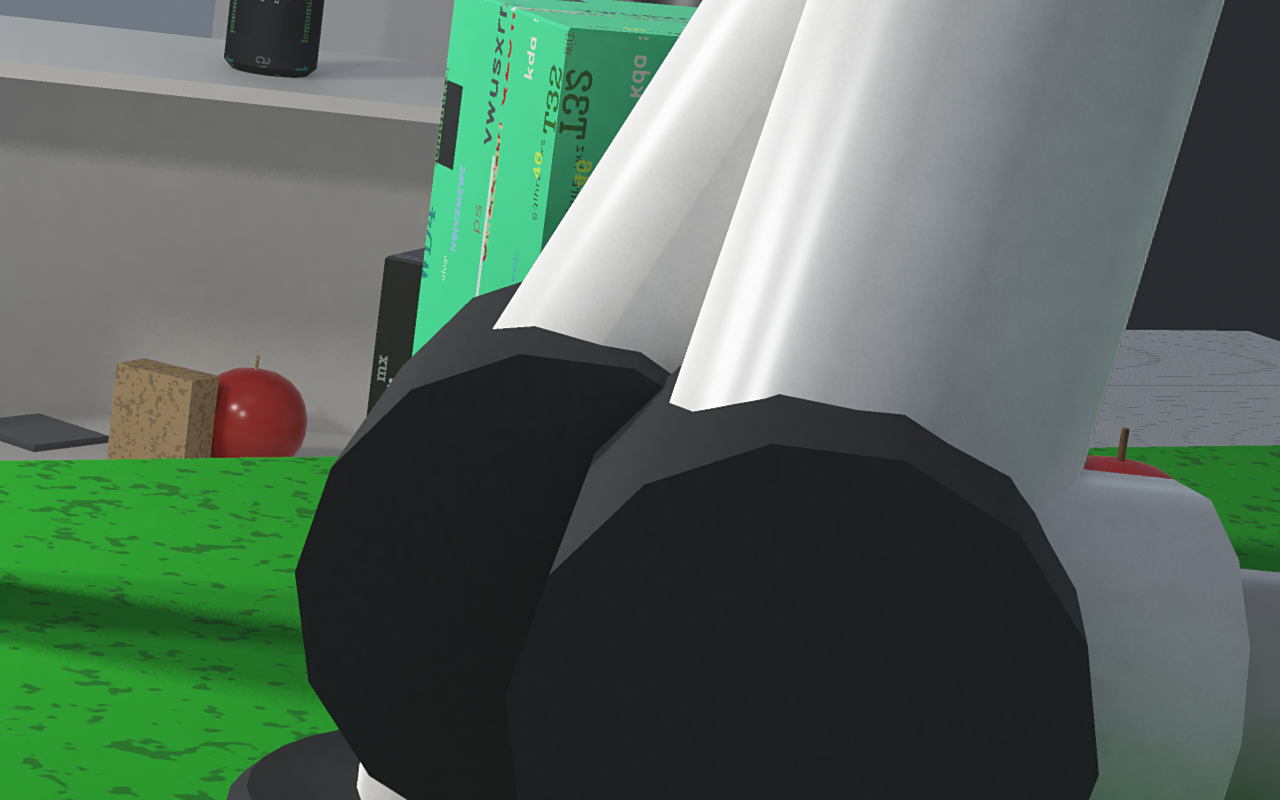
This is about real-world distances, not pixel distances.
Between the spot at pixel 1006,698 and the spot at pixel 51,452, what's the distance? 203.4 cm
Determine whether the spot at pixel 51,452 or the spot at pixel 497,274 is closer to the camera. the spot at pixel 497,274
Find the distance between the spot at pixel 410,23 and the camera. 289.0 cm
